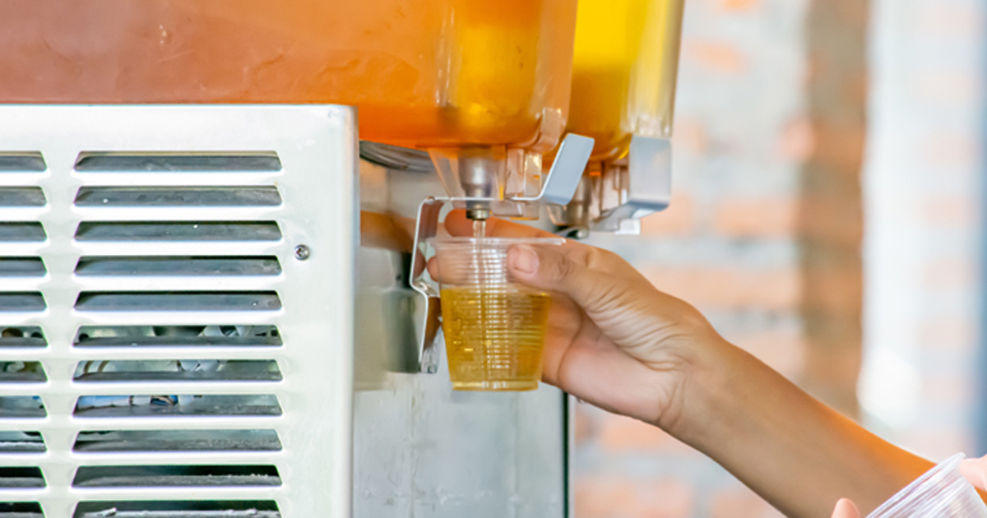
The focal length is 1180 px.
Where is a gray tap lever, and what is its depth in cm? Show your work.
Pixel: (564, 171)
Opposite edges: (544, 201), (586, 137)
Span in pixels = √((586 − 544)² + (201 − 137)²) = 77 px
Physical span ≈ 3.9 cm
Depth = focal length × physical span / span in pixels = 1180 × 3.9 / 77 = 59.8 cm
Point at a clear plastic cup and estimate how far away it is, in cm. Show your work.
Pixel: (490, 315)
Opposite edges: (473, 238), (507, 390)
Span in pixels = √((507 − 473)² + (390 − 238)²) = 156 px
Physical span ≈ 8.5 cm
Depth = focal length × physical span / span in pixels = 1180 × 8.5 / 156 = 64.3 cm
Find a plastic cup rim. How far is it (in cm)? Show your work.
Pixel: (495, 241)
Opposite edges: (428, 241), (564, 241)
Span in pixels = 564 − 428 = 136 px
Physical span ≈ 7.4 cm
Depth = focal length × physical span / span in pixels = 1180 × 7.4 / 136 = 64.2 cm
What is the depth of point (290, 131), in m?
0.542
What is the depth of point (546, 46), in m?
0.569
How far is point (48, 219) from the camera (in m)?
0.544
